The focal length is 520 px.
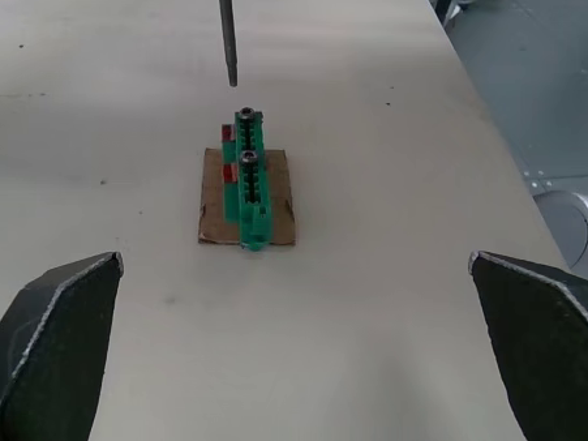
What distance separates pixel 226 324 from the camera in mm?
131

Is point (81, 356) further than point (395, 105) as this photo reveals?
No

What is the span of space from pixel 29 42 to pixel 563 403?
0.228m

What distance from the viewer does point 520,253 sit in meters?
0.157

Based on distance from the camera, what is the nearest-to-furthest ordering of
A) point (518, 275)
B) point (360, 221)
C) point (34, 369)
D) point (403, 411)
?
point (34, 369) < point (518, 275) < point (403, 411) < point (360, 221)

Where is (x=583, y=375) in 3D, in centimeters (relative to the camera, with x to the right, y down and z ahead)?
(3.9, 2.1, 7.0)

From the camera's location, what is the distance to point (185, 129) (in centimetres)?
18.3

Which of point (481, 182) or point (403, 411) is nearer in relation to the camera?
point (403, 411)

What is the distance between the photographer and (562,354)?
75 mm

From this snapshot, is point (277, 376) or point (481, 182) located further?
point (481, 182)

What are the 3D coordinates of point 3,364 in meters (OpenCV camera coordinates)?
(-0.035, 0.017, 0.059)

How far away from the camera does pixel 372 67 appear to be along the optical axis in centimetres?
22.2

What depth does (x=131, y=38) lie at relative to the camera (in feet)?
0.727

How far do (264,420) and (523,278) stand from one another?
2.53 inches

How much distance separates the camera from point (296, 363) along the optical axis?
126 mm

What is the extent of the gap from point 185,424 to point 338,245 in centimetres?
6.7

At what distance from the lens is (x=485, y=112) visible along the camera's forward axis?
0.674 ft

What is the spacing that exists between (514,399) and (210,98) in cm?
14.9

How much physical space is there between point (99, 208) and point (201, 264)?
1.51 inches

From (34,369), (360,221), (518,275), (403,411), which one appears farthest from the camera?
(360,221)

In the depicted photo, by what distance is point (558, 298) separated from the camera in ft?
0.251

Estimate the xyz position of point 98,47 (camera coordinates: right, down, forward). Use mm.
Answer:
(-83, -73, 214)

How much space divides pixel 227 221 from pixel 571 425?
10.1 cm
